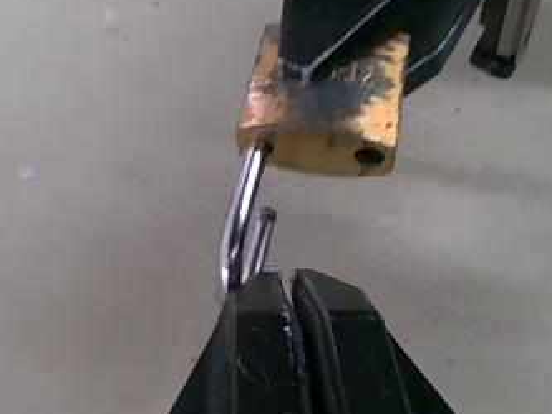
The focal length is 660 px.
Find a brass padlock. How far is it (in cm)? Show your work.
Location: (334, 123)
Edge pixels: (248, 91), (400, 108)
Size in the image = sqrt((400 - 248)^2 + (108 - 91)^2) = 153 px
Real size: about 2.4 cm
Distance from the camera = focal length * real size / size in the image = 660 * 2.4 / 153 = 10.4 cm
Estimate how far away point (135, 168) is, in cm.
19.8
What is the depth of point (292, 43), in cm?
10.2
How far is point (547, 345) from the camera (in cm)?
16.9
